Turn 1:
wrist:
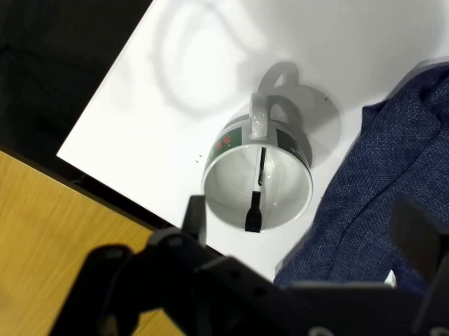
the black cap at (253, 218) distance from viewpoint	40.7 cm
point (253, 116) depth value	34.9 cm
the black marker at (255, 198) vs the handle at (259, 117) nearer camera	the handle
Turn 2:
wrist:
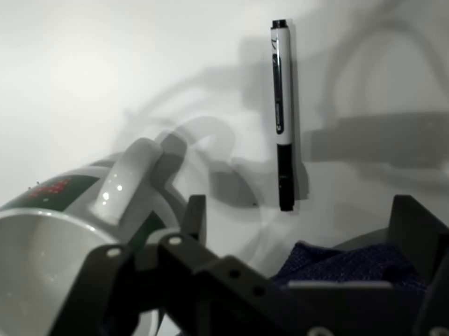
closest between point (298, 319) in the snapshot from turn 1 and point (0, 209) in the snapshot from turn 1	point (298, 319) in the snapshot from turn 1
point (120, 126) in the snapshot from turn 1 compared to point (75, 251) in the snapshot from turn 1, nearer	point (120, 126) in the snapshot from turn 1
